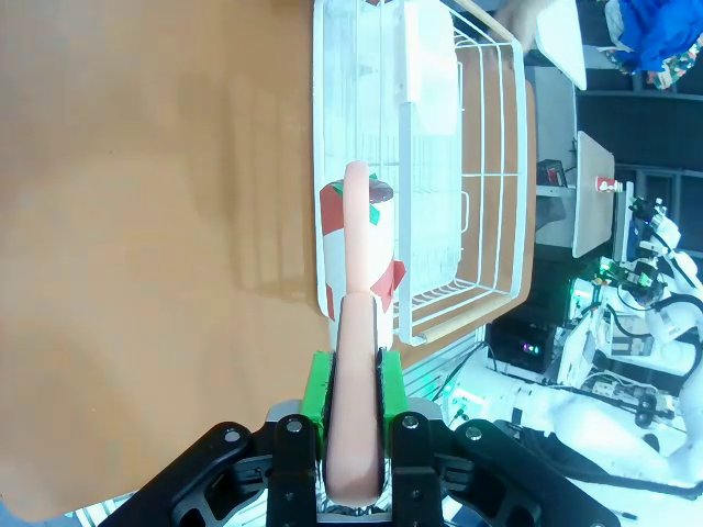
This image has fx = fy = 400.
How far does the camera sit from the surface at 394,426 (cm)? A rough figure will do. Roughly 11 centimetres from the viewpoint.
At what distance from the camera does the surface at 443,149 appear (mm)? Close to 636 millimetres.
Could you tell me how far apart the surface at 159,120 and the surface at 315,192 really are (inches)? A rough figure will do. It's about 8 inches.
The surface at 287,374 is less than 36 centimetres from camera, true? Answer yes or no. no
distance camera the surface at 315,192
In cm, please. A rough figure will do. The surface at 315,192 sits about 46 centimetres away.
